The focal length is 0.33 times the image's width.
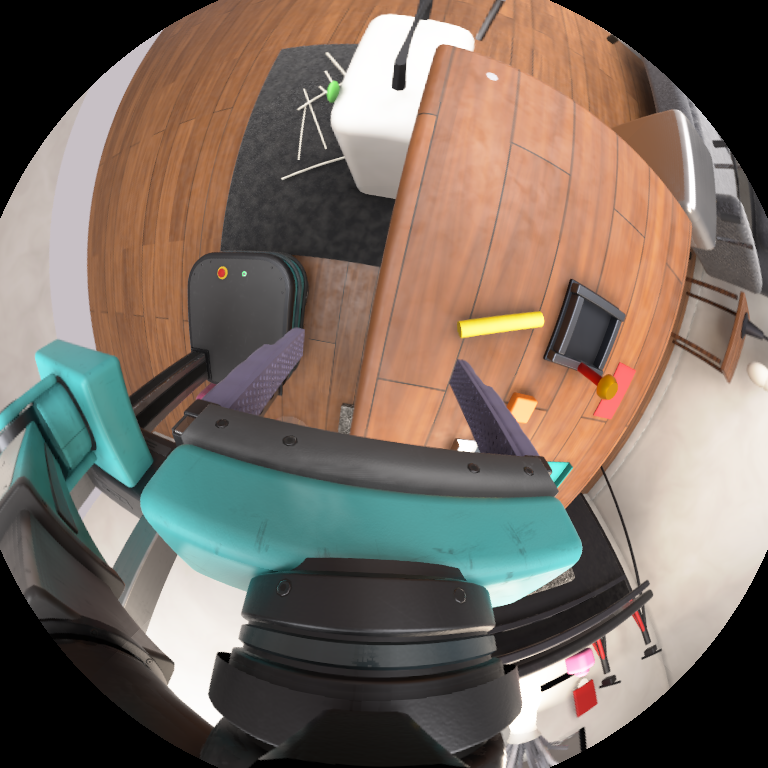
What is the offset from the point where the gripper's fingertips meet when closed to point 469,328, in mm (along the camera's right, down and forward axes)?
(108, -45, 83)

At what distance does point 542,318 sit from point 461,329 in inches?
4.63

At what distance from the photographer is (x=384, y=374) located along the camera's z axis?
1.127 ft

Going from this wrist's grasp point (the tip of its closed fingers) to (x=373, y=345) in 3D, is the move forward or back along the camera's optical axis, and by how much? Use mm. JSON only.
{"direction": "forward", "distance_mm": 118}

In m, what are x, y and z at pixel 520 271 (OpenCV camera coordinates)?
(0.178, -0.146, 0.272)

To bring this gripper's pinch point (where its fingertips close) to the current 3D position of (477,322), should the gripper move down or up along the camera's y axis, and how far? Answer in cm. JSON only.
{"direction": "up", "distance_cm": 5.3}

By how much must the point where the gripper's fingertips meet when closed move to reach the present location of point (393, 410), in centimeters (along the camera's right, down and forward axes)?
(1.8, 6.2, 16.4)

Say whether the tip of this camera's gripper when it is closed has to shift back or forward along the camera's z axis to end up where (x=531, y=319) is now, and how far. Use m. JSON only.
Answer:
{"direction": "forward", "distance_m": 0.074}

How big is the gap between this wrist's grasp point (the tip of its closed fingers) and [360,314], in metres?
0.915

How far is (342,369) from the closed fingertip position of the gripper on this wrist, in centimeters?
101.0

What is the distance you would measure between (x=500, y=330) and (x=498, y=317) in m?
0.017

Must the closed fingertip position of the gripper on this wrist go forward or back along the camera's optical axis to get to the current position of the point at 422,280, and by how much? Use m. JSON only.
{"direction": "forward", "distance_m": 0.077}

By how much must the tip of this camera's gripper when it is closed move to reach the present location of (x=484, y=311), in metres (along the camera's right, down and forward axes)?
(0.134, -0.071, 0.093)

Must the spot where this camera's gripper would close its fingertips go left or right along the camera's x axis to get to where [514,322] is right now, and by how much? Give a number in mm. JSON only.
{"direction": "right", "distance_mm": 169}

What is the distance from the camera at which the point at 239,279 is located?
73.5 cm

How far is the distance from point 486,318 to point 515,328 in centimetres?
4.2

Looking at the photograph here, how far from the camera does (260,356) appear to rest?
0.447ft

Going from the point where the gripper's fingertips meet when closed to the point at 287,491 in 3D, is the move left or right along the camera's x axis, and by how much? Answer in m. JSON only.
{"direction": "left", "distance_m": 0.020}

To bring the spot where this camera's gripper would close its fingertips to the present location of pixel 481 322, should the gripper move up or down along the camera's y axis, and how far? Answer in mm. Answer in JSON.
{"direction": "up", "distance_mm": 53}

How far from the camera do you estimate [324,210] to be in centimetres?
84.4
